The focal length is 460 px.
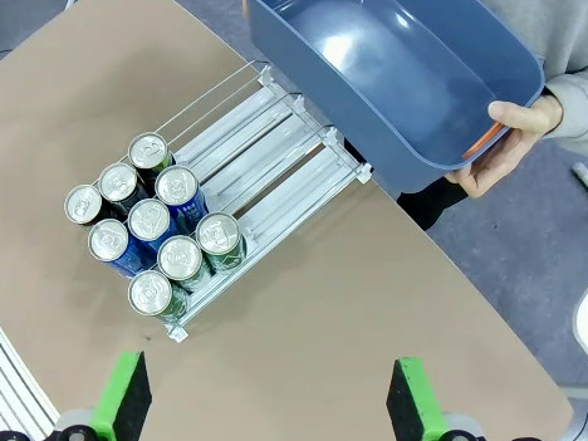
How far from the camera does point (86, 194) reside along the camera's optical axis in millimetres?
532

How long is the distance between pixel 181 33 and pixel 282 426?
0.677 meters

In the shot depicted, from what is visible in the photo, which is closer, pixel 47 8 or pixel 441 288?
pixel 441 288

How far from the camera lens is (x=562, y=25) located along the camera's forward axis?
425 mm

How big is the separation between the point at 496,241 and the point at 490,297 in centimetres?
22.1

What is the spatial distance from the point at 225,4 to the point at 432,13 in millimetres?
1570

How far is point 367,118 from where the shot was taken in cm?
39.6

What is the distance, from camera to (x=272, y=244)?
649mm

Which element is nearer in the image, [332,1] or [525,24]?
[525,24]

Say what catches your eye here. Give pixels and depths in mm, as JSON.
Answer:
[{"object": "dispenser", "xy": [275, 160], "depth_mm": 685}, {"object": "empty blue bin", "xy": [388, 40], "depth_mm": 506}, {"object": "cans", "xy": [151, 229], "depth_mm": 507}]

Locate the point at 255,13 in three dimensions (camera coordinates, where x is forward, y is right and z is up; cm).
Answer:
(43.6, -3.7, 21.6)

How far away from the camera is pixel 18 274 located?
24.38 inches

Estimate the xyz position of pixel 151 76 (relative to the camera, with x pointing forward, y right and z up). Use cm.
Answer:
(72.6, -24.2, 25.2)

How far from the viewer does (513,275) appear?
1631 mm

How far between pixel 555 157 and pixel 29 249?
2000 millimetres

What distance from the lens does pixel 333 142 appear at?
69.7cm

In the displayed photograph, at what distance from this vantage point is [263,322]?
625 millimetres

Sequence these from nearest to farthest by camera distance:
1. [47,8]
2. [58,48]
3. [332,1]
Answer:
[332,1], [58,48], [47,8]
